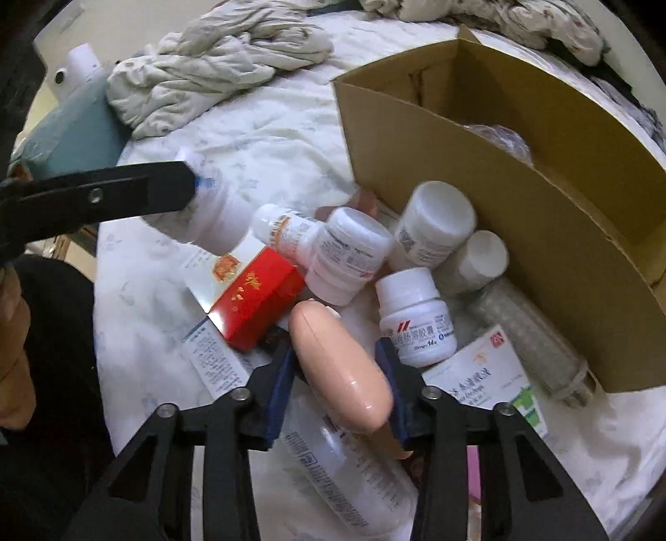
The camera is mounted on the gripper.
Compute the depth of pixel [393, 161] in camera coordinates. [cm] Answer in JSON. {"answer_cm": 14.5}
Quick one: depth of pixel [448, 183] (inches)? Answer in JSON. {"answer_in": 4.8}
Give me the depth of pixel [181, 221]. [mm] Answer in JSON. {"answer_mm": 89}
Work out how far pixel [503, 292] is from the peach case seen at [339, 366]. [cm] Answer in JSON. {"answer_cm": 10.4}
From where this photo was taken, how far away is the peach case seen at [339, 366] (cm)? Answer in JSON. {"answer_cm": 8.8}
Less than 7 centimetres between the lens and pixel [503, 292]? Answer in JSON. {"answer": false}
